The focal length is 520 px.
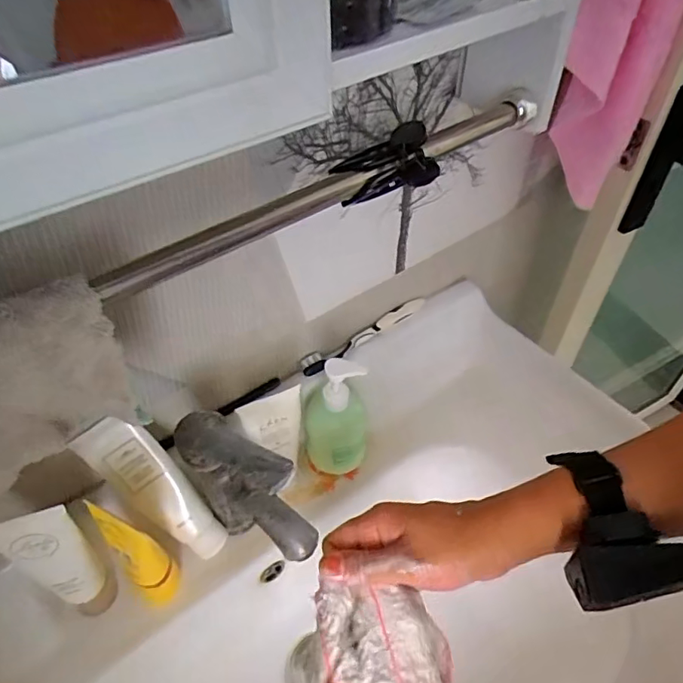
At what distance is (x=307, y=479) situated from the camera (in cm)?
57.7

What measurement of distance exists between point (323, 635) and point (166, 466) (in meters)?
0.219

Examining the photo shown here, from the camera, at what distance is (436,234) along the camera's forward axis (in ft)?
2.027

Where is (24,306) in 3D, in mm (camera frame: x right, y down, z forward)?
(-161, -18, 267)

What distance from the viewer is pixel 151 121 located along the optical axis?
0.219 metres

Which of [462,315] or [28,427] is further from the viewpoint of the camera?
[462,315]

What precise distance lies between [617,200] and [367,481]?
1.474 feet

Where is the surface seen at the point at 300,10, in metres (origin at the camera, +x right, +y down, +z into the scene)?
(-0.024, -0.197, 0.312)

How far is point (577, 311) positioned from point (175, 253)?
62.6 centimetres

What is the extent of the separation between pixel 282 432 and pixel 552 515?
26.5 centimetres

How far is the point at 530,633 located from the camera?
18.87 inches

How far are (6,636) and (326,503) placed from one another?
301 millimetres

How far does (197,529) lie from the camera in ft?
1.627

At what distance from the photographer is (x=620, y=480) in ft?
1.086

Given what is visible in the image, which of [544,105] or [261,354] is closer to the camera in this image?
[544,105]

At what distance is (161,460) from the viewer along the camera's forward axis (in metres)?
0.475

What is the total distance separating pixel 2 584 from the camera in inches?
17.97

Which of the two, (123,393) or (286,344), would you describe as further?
(286,344)

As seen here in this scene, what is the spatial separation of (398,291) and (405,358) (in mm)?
81

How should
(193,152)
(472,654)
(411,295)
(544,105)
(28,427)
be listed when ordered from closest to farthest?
(193,152) < (28,427) < (544,105) < (472,654) < (411,295)

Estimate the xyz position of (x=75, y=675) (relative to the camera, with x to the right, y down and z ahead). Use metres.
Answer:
(-0.228, 0.286, 0.451)

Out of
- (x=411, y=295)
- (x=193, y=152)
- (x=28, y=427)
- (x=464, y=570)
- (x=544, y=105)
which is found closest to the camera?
(x=193, y=152)

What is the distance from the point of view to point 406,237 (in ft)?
1.916
